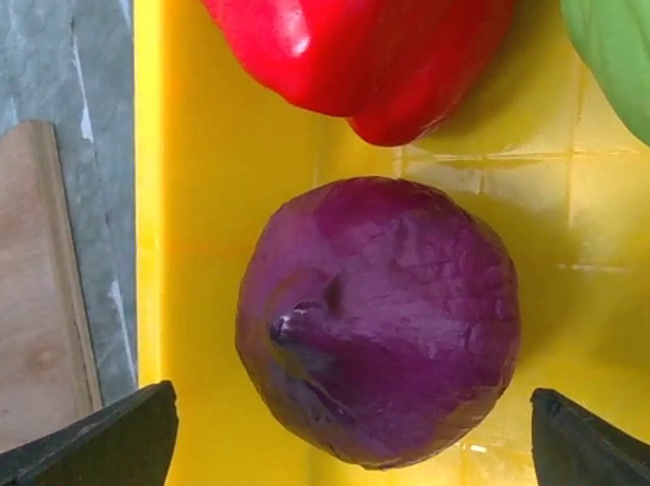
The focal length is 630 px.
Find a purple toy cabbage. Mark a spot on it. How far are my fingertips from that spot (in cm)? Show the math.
Where the fingertips would meet: pixel (349, 399), depth ≈ 14.9 cm
Purple toy cabbage: pixel (377, 322), depth ≈ 13.6 cm
Forward = object depth − fingertip depth = 13.6 − 14.9 = -1.3 cm
Right of the fingertips ≈ 0.7 cm
Down from the fingertips ≈ -1.8 cm
Total distance = √(forward² + right² + down²) = √((-1.3)² + 0.7² + (-1.8)²) = 2.3 cm
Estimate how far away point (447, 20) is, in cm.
13.6
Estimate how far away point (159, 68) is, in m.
0.156
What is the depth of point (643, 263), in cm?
15.3
